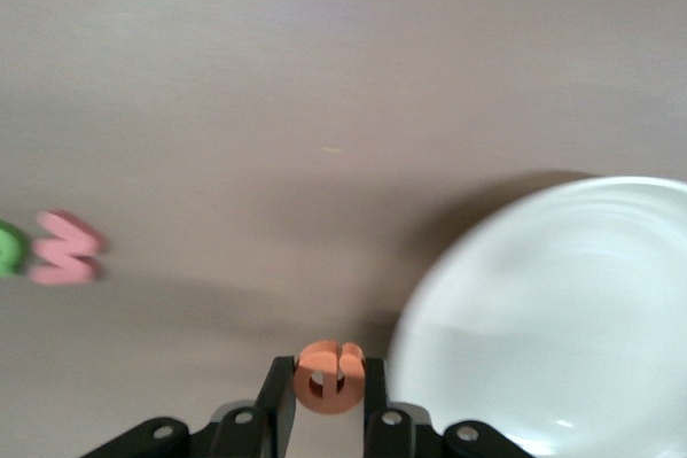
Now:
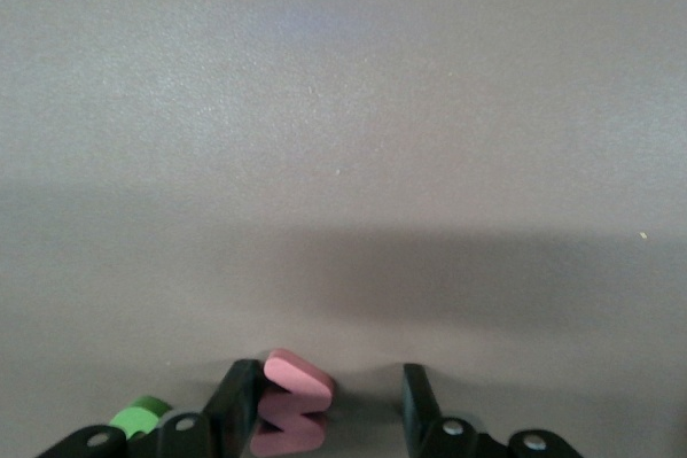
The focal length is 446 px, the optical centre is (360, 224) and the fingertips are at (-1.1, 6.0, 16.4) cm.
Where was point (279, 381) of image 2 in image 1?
[54, 231]
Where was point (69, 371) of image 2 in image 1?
out of view
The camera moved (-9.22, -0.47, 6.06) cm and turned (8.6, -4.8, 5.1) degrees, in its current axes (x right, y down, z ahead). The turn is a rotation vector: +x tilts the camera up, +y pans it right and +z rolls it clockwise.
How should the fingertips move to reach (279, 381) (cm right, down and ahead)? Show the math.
Match in image 1: (54, 231)
Lens distortion: small
With the camera's turn undone = (54, 231) rotated by (-8.6, 4.8, -5.1) degrees = (106, 321)
Shift in x = 106 − 279 = -173 px
Pixels from centre = 106 − 360 = -254 px
Depth = (focal length × move right − pixels from centre × move ahead) ÷ shift = (446 × (-9.22) − (-254) × 6.06) ÷ (-173) = (-4112.12 − (-1539.24)) ÷ (-173) = -2572.88 ÷ (-173) = 14.9 cm
Right of the camera = (x − centre x) × depth ÷ focal length = (279 − 360) × 14.9 ÷ 446 = -2.7 cm
Down from the camera = (y − centre y) × depth ÷ focal length = (381 − 224) × 14.9 ÷ 446 = 5.2 cm
From the fingertips = (right, down, depth) − fingertips = (-2.7, 5.2, 14.9) − (-1.1, 6.0, 16.4) = (-1.6, -0.8, -1.5) cm
Is that point where the fingertips would close? yes
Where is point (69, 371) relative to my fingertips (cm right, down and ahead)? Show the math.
Match in image 1: out of view, so can't triangulate
Depth by eye ≈ 15.5 cm
Right of the camera ≈ -10.3 cm
Down from the camera ≈ 5.2 cm
From the fingertips = (right, down, depth) − fingertips = (-10.3, 5.2, 15.5) − (-1.1, 6.0, 16.4) = (-9.2, -0.8, -0.9) cm
Is that point where the fingertips would close? no
